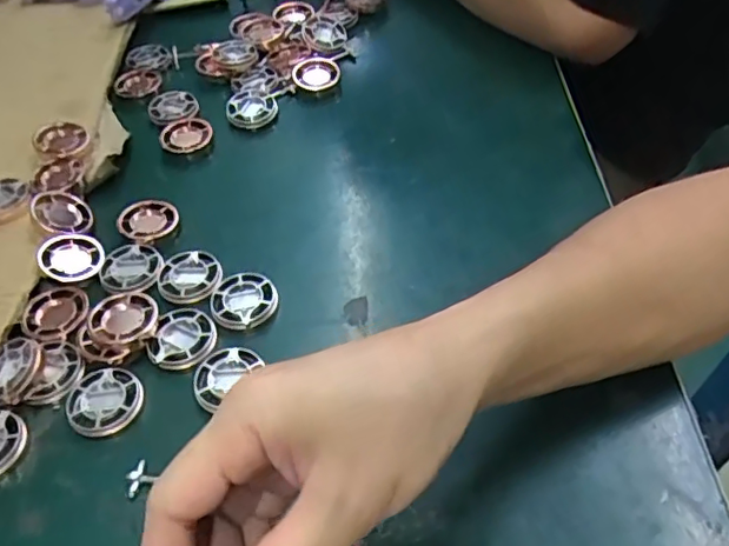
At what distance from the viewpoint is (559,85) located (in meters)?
0.534

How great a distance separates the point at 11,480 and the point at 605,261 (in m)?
0.314

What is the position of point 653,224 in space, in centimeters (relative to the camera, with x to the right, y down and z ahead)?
(14.1, -2.4, 32.5)

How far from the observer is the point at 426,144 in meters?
0.508

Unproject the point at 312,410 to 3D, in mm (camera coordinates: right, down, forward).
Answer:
(-17, 45, 217)

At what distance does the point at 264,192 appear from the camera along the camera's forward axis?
1.550ft

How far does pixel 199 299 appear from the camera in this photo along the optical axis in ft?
1.328

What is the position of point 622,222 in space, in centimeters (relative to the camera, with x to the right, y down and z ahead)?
(13.0, -2.5, 33.6)

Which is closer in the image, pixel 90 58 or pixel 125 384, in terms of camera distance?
pixel 125 384

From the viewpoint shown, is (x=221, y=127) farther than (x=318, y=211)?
Yes

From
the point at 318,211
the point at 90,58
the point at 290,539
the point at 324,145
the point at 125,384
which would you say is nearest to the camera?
the point at 290,539

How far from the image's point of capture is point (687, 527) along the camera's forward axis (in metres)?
0.305

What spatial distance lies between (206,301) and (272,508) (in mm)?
173

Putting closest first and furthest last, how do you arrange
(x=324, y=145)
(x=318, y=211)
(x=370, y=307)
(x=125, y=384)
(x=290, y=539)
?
(x=290, y=539) → (x=125, y=384) → (x=370, y=307) → (x=318, y=211) → (x=324, y=145)

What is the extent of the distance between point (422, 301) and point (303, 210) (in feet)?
0.367

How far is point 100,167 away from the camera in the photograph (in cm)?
47.6

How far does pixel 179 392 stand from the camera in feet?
1.202

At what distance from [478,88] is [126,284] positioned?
1.057 ft

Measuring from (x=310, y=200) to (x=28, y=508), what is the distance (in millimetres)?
251

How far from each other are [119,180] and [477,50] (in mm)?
324

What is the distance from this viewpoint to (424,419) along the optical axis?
223 mm

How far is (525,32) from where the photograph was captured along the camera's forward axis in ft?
1.856
